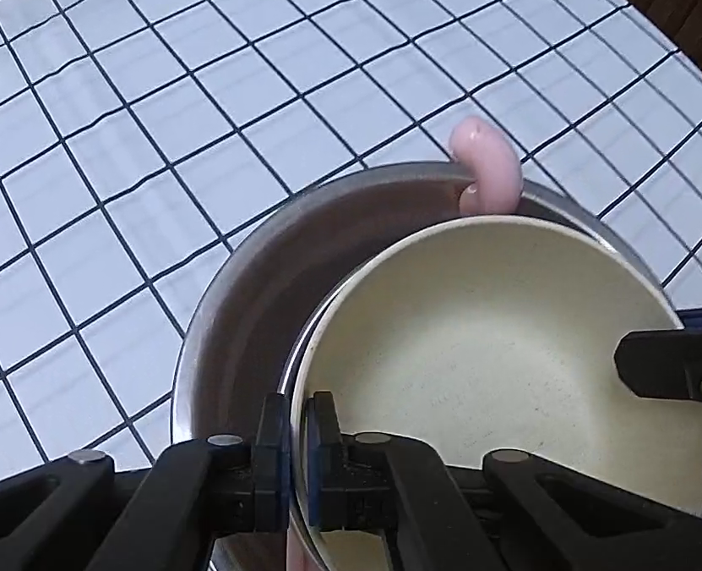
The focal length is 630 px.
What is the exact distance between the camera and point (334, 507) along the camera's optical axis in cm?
10.3

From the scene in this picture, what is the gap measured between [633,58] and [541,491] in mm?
351

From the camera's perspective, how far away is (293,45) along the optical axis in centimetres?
32.5

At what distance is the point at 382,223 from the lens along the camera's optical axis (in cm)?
23.8

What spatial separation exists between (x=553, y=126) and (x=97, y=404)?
262 millimetres

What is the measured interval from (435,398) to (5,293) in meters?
0.192

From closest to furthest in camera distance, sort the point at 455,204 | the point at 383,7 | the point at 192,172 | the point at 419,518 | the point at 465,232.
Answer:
the point at 419,518 < the point at 465,232 < the point at 455,204 < the point at 192,172 < the point at 383,7

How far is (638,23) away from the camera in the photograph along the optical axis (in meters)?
0.367

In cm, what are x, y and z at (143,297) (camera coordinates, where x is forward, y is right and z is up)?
(25.8, -8.7, -0.5)

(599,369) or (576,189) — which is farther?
(576,189)

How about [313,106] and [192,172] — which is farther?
[313,106]

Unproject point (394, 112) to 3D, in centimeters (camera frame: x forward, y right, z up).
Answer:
(31.2, 2.3, 8.7)

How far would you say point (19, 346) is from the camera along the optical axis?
9.55 inches

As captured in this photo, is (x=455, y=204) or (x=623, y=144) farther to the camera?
(x=623, y=144)

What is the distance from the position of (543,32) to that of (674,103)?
0.302 ft

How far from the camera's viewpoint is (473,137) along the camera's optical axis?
0.194m

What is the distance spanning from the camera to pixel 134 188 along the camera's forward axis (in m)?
0.279

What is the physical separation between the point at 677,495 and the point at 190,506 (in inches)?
5.29

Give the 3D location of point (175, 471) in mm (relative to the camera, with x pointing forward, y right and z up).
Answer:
(92, -27, -29)

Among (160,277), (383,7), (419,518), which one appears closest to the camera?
(419,518)

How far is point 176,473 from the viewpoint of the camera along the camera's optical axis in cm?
9.1

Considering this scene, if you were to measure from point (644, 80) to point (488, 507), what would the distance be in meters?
0.339

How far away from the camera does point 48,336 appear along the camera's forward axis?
246mm
